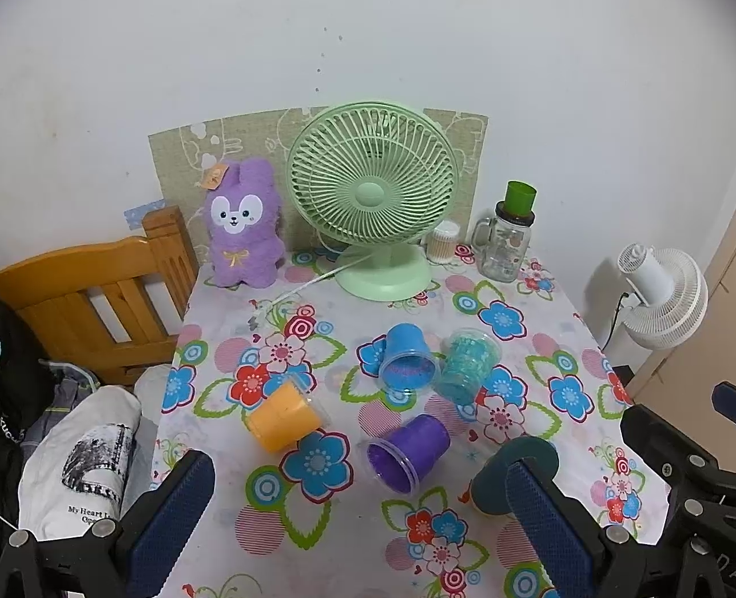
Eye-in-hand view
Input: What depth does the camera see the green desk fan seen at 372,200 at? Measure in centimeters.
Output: 42.1 cm
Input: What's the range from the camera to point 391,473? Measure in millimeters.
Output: 356 mm
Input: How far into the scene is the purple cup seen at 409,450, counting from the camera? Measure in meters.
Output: 0.322 m
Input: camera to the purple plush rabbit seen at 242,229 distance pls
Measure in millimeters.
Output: 546 mm
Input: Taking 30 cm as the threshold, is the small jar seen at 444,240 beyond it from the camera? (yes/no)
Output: yes
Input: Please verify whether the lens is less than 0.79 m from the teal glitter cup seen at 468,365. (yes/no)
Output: yes
